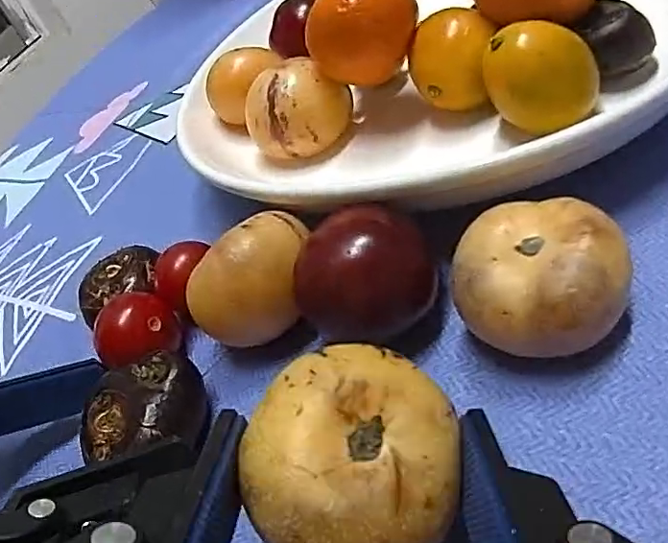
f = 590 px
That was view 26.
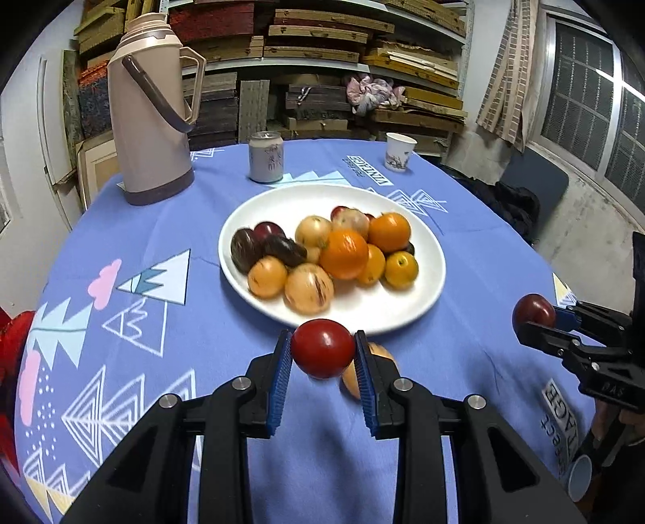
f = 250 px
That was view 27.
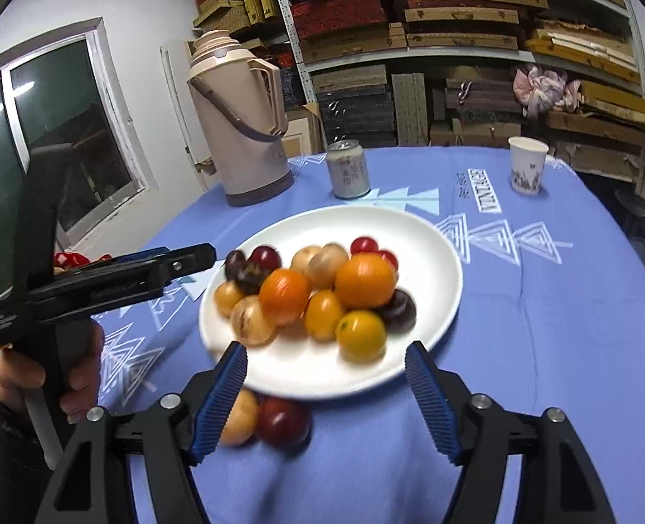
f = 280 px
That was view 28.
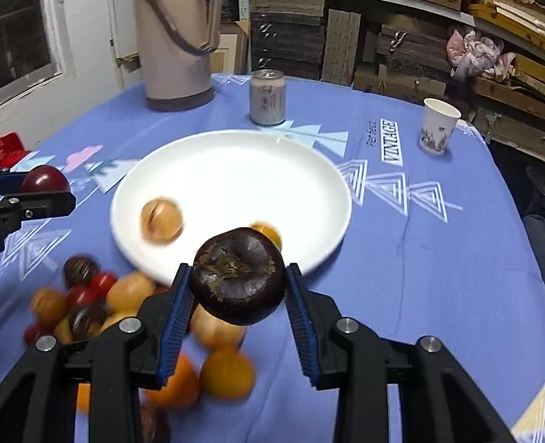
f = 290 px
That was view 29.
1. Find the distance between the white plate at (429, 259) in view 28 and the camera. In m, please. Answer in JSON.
{"estimate_m": 0.270}
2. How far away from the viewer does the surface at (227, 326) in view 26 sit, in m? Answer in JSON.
{"estimate_m": 0.167}
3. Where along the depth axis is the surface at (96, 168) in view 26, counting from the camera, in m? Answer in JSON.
{"estimate_m": 0.374}
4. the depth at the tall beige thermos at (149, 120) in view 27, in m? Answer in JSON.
{"estimate_m": 0.276}
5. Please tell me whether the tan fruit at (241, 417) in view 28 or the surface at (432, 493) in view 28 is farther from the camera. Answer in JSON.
{"estimate": "tan fruit at (241, 417) in view 28"}
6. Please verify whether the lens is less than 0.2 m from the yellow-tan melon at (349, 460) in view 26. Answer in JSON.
{"estimate": true}
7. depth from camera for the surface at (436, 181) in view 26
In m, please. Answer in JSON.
{"estimate_m": 0.152}
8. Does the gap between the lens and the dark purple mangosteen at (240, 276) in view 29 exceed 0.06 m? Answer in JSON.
{"estimate": true}
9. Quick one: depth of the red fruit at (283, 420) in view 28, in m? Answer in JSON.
{"estimate_m": 0.158}
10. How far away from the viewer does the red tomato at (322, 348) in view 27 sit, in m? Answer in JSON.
{"estimate_m": 0.103}
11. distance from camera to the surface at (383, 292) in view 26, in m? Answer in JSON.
{"estimate_m": 0.148}
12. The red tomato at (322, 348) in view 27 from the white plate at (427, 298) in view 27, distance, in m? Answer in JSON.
{"estimate_m": 0.160}
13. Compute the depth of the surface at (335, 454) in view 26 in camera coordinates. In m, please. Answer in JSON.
{"estimate_m": 0.099}
